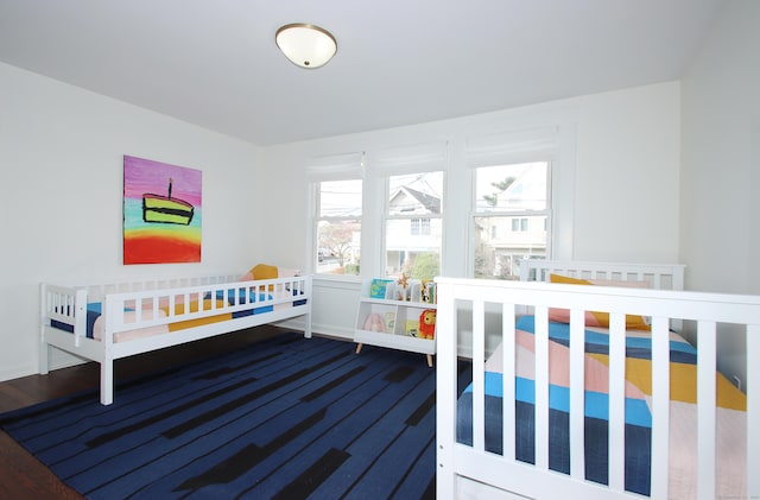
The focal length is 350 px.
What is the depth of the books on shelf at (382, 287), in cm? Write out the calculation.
Endpoints: (370, 282), (393, 282)
Real size ≈ 22.3 cm
Size in the image = 393 - 370 = 23 px
Depth = focal length * real size / size in the image = 350 * 22.3 / 23 = 339.3 cm
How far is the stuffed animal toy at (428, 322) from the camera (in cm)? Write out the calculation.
Endpoints: (427, 309), (426, 339)
Real size ≈ 26.7 cm
Size in the image = sqrt((427 - 426)^2 + (339 - 309)^2) = 30 px
Depth = focal length * real size / size in the image = 350 * 26.7 / 30 = 311.5 cm
